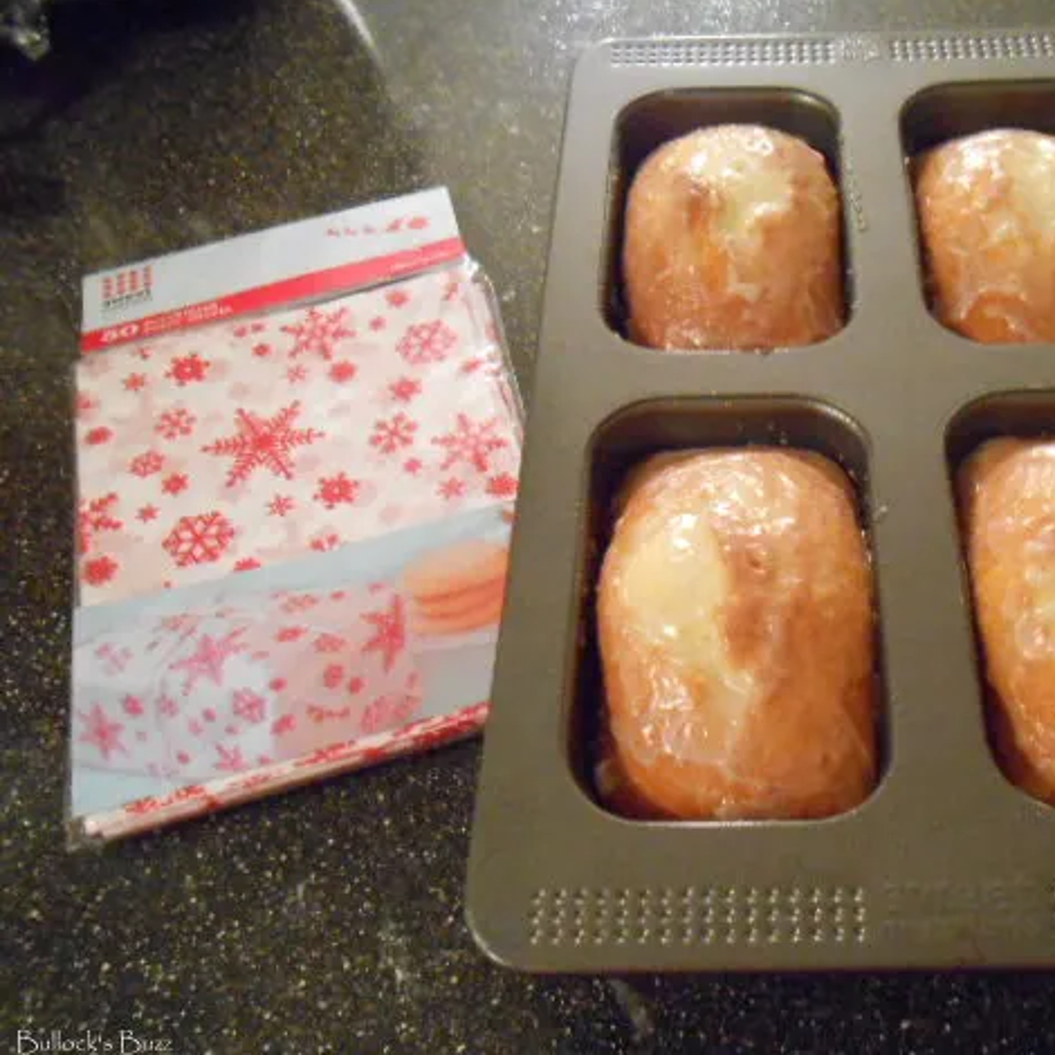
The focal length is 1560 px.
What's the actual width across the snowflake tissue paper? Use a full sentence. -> The estimated width of the snowflake tissue paper is 152 millimetres.
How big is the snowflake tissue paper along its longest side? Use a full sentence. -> From one end to the other, the snowflake tissue paper is roughly 218 millimetres.
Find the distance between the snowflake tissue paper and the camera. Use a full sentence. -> The distance from the camera to the snowflake tissue paper comes out to 534 millimetres.
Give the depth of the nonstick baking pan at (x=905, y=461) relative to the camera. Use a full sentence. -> In camera coordinates, the nonstick baking pan at (x=905, y=461) has a depth of 462 millimetres.
